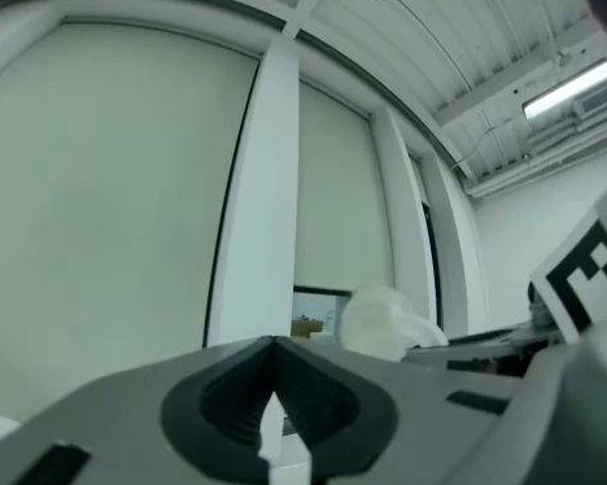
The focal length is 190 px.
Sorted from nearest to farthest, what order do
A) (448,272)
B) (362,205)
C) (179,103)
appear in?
(179,103)
(362,205)
(448,272)

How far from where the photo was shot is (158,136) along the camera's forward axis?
1.730 feet

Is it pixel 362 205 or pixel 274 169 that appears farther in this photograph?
pixel 362 205

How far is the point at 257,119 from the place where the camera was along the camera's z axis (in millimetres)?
611

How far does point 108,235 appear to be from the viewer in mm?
385

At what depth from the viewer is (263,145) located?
59.8 centimetres

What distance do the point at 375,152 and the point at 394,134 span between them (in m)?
0.21

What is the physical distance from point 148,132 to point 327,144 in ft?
2.93

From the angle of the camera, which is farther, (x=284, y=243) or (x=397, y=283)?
(x=397, y=283)

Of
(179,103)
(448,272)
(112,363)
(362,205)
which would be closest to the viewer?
(112,363)

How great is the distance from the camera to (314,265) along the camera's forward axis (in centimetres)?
74.5

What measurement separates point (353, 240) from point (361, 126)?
3.422 feet

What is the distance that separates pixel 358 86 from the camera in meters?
1.31

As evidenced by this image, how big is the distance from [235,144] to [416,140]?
2.15m

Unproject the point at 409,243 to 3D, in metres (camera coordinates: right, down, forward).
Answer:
(0.646, 0.004, 1.141)

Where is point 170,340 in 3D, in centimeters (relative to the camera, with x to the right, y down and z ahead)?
(-36.1, 27.6, 43.2)

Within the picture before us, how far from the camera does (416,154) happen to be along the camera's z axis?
7.041 ft

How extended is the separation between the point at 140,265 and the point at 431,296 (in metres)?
1.32

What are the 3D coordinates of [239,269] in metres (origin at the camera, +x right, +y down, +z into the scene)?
(-0.152, 0.064, 0.446)

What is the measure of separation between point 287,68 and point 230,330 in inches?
47.80

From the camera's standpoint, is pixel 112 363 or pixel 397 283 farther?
pixel 397 283

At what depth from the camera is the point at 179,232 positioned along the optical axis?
0.52 m

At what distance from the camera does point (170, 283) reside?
1.542 feet
